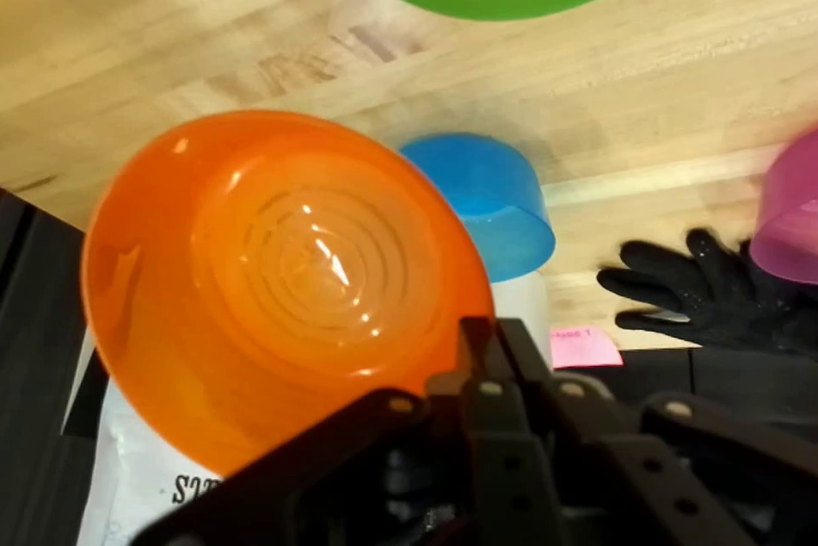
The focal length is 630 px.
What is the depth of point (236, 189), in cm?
18.7
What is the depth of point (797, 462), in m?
0.103
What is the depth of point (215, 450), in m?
0.195
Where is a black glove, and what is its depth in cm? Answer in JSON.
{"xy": [747, 310], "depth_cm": 45.3}
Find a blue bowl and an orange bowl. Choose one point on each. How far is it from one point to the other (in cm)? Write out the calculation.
Blue bowl: at (475, 168), depth: about 34.0 cm
Orange bowl: at (284, 280), depth: about 20.5 cm
Gap across the image: about 10.3 cm
Depth gap = 34.0 - 20.5 = 13.5 cm
Distance = sqrt(gap across the image^2 + depth gap^2) = sqrt(10.3^2 + 13.5^2) = 17.0 cm
